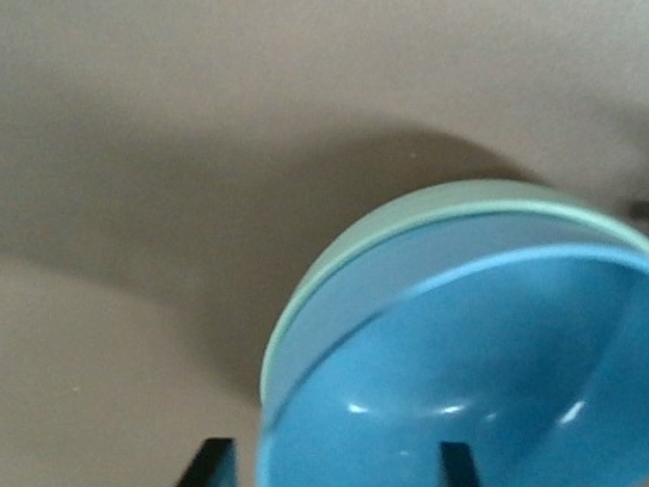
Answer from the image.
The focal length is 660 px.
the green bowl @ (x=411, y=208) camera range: 0.180 m
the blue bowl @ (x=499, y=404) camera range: 0.247 m
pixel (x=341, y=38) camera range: 0.198 m
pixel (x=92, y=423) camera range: 0.279 m
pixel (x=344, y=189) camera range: 0.223 m
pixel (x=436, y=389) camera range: 0.248 m
